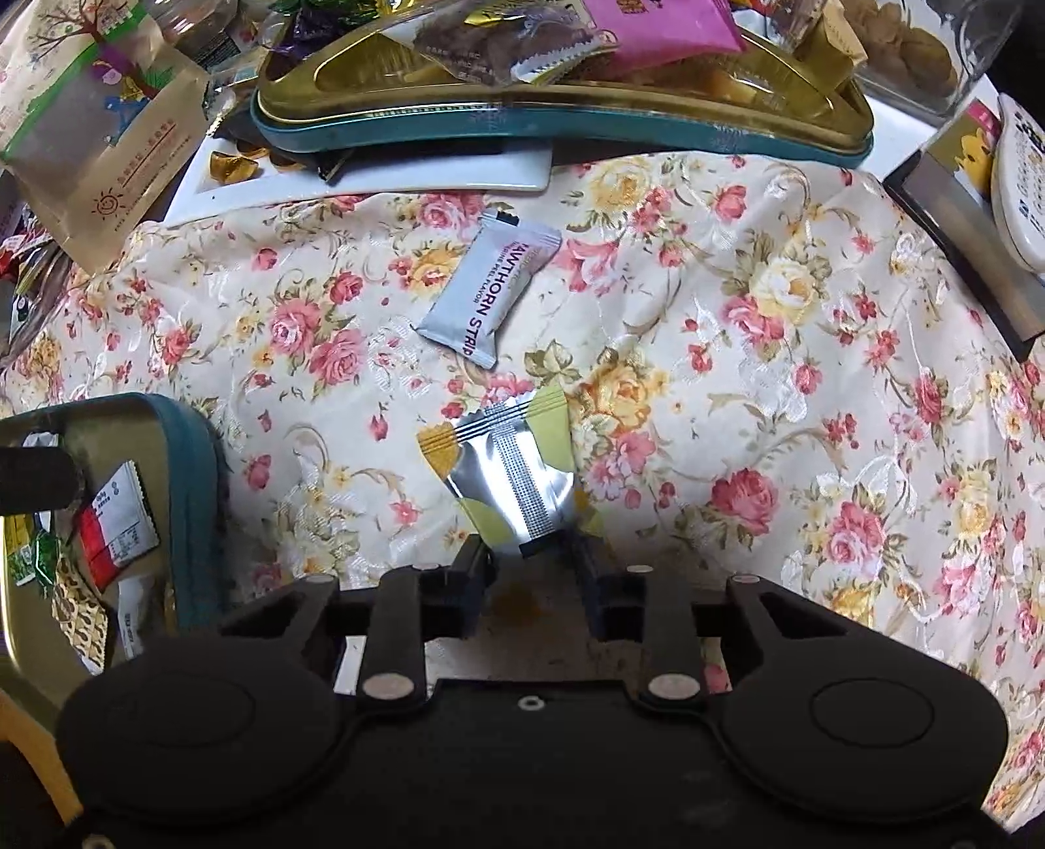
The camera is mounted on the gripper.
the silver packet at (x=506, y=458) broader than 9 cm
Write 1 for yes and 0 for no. 0
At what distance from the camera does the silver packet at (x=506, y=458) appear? Around 14.6 cm.
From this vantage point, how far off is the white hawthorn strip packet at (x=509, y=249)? Around 17.8 cm.
